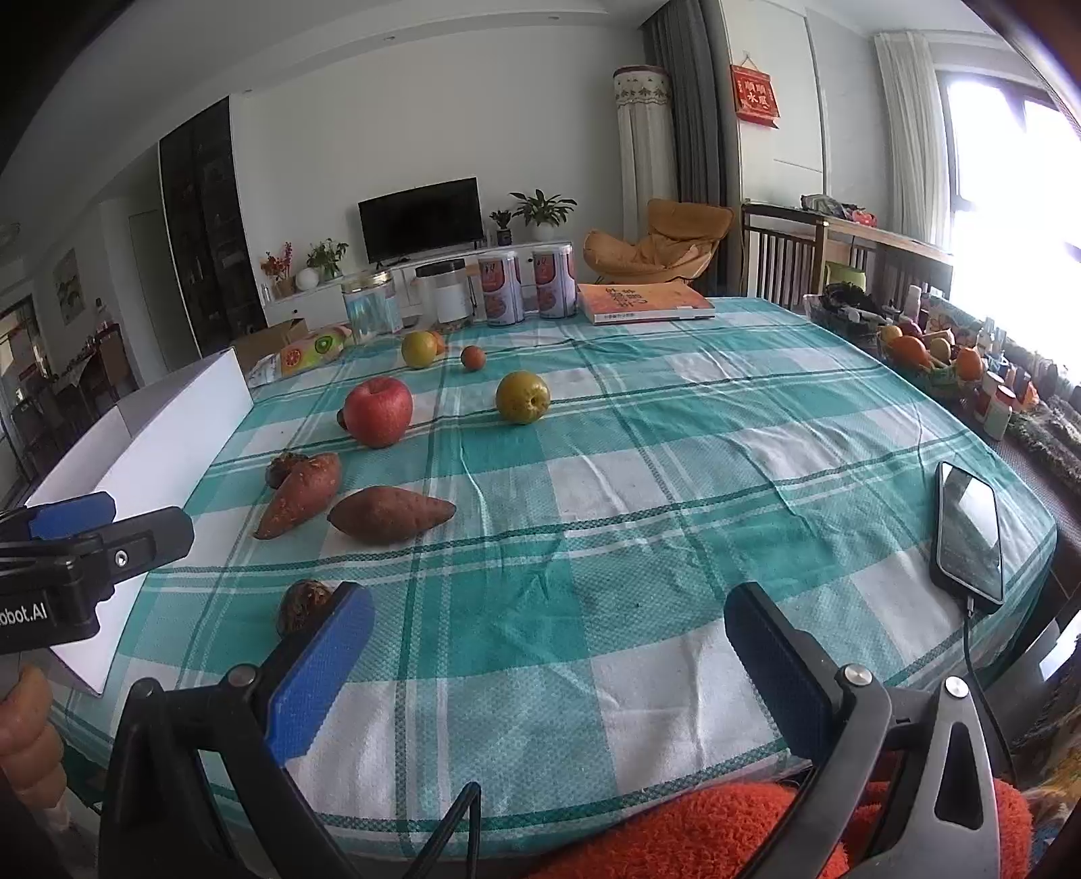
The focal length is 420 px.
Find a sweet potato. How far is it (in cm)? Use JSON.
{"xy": [380, 514], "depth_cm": 25.4}
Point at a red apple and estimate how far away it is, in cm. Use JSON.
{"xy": [377, 407], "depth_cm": 34.6}
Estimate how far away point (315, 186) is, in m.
2.165
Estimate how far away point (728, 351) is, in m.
0.491
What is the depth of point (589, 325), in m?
0.614
